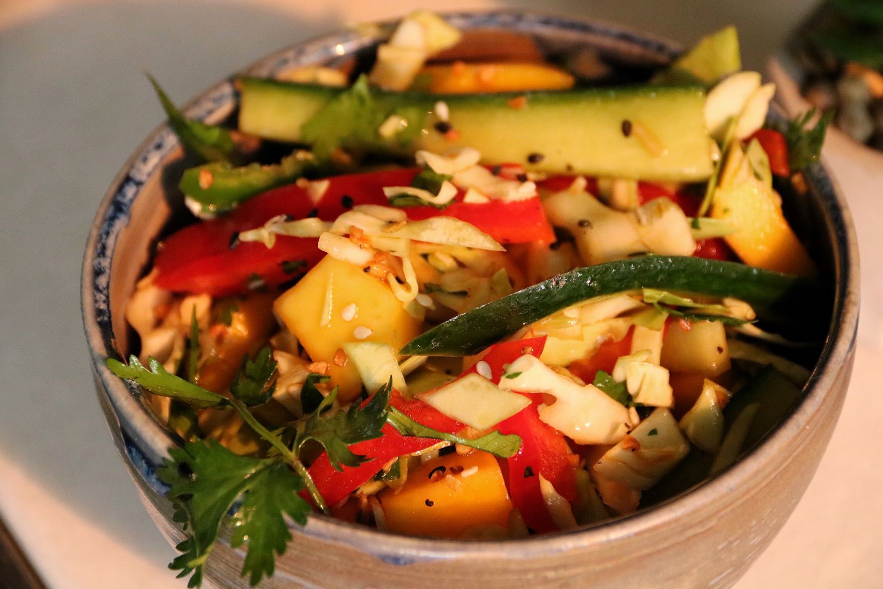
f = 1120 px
Q1. For this image, determine the depth of the sliced red pepper seen at (533,445). (in centimetres) Just the number.
A1. 19.0

